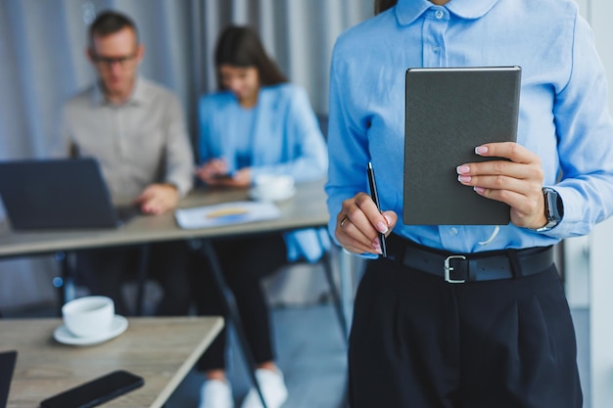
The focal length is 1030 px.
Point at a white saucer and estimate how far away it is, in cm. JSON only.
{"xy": [94, 340], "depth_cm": 188.3}
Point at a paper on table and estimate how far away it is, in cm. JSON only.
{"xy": [225, 214], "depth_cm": 271.4}
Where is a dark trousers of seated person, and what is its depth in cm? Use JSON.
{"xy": [245, 292], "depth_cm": 302.8}
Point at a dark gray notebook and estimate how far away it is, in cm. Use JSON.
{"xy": [455, 139], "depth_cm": 152.0}
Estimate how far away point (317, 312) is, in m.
3.715
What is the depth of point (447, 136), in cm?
152.2
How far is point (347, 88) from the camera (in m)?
1.721
